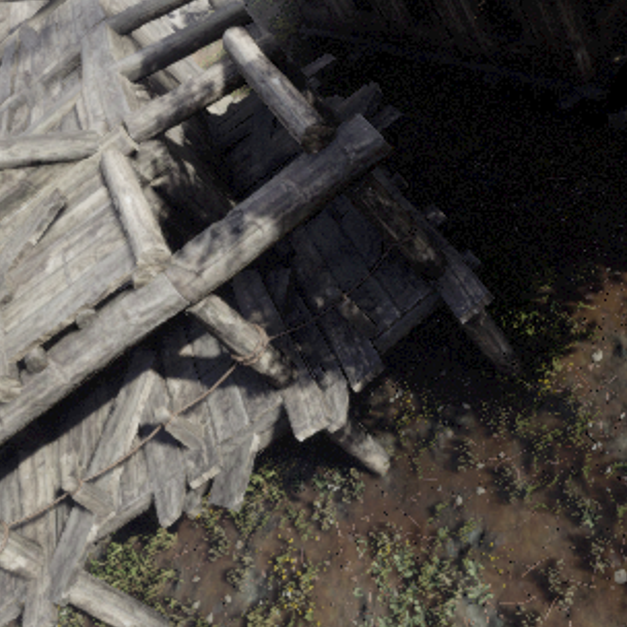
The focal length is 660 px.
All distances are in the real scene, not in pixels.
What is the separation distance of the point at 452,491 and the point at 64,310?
586 centimetres

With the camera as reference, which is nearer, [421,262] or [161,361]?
[421,262]

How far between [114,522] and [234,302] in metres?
3.41

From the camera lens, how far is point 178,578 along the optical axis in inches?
462

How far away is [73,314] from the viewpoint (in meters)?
7.59

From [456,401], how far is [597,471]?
2.13 metres

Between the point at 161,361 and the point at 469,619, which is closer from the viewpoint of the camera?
the point at 469,619

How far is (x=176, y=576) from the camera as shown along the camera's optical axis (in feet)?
38.6

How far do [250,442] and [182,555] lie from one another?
12.8 feet

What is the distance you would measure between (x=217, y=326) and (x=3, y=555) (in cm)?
416

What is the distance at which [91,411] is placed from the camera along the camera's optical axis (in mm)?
10671

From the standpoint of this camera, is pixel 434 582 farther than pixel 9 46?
No

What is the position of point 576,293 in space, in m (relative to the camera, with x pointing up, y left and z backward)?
(0.38, -3.91, -10.27)

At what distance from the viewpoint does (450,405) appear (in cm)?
1055

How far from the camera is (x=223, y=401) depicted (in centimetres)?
939

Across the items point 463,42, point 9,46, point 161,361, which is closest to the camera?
point 161,361

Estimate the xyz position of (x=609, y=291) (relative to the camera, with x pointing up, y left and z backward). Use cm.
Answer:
(40, -428, -1000)

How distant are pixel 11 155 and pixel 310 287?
453 centimetres

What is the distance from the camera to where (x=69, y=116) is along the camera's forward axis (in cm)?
1029

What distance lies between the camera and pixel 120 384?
10674 mm

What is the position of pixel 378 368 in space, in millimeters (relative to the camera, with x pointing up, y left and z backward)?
(-604, -779, -8531)

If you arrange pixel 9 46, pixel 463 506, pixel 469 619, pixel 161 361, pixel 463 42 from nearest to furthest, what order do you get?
pixel 469 619 < pixel 463 506 < pixel 161 361 < pixel 463 42 < pixel 9 46

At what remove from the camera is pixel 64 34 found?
1320 cm
